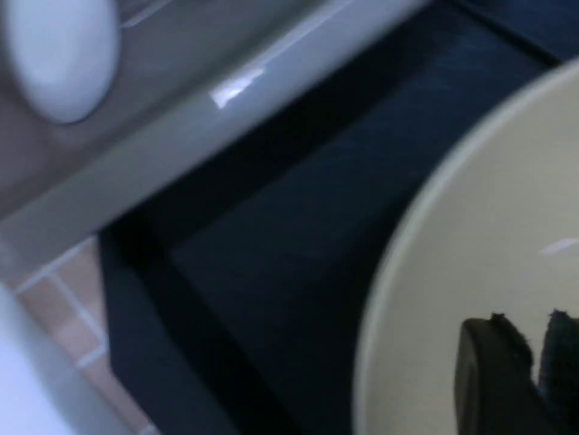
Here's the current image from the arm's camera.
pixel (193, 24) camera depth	0.221 metres
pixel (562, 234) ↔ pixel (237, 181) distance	0.142 metres
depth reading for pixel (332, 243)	0.236 metres
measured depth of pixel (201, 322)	0.234 metres
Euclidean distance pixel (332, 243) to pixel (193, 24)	0.106 metres
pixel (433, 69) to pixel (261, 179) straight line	0.089 metres
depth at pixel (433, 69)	0.235 metres
